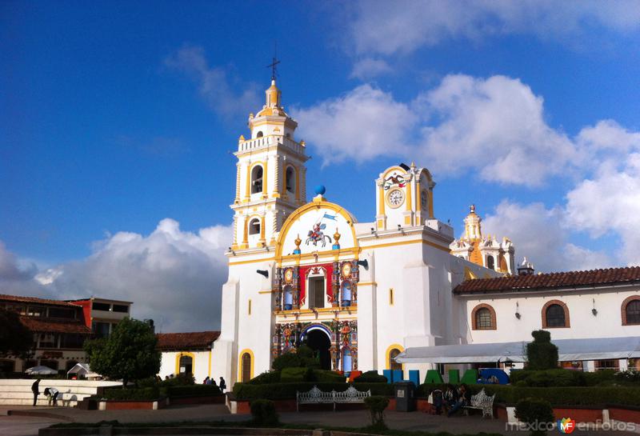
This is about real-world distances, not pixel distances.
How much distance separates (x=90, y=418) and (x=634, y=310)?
24855 mm

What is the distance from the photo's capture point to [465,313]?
35562mm

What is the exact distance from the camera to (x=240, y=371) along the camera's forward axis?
3981cm

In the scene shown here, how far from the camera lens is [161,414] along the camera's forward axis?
23.1 meters

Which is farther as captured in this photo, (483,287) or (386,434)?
(483,287)

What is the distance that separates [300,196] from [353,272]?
32.0 ft

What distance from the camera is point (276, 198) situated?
4194 cm

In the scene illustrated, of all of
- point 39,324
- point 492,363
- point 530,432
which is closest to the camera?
point 530,432

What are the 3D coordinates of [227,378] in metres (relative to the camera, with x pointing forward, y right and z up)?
(39.38, -5.74, -9.94)

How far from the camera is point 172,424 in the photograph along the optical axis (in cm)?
1820

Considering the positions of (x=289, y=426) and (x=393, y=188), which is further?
(x=393, y=188)

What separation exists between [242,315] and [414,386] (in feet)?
62.1

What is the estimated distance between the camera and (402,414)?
22141 mm

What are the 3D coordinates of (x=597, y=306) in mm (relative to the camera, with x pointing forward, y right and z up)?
(31594, 13811, -4384)

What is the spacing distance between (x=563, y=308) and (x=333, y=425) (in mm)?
18835

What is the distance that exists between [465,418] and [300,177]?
26936mm

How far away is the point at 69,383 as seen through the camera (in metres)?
29.2

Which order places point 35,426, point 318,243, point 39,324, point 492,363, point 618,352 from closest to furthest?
point 35,426, point 618,352, point 492,363, point 318,243, point 39,324

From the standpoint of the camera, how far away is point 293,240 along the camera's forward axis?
39844mm

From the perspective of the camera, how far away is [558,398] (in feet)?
59.3

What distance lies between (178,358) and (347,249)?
15075mm

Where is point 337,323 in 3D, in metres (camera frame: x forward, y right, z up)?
(36.81, 1.00, -6.13)

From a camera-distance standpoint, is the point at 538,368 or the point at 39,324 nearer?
the point at 538,368
